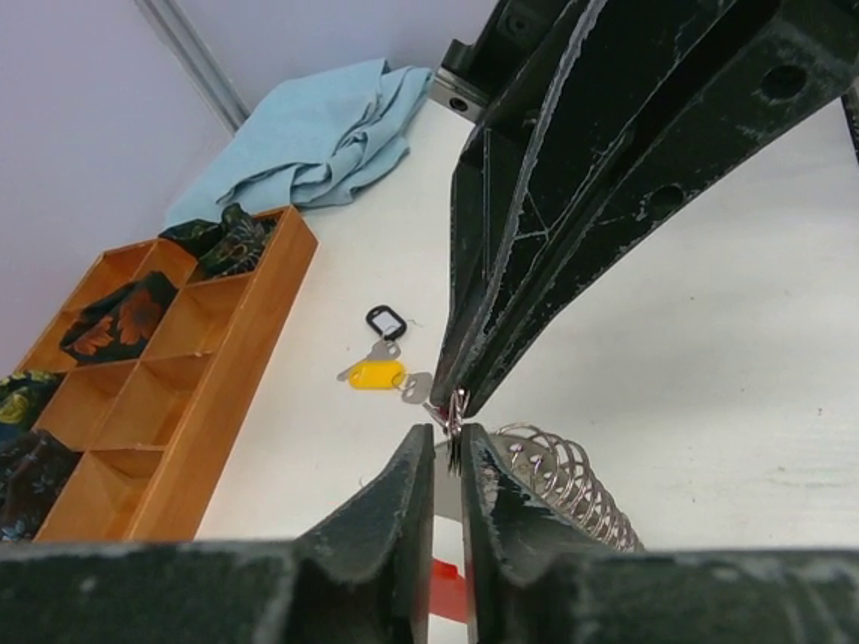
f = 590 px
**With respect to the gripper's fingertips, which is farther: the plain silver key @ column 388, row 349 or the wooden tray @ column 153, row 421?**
the wooden tray

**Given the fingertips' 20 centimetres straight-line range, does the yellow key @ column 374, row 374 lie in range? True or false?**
false

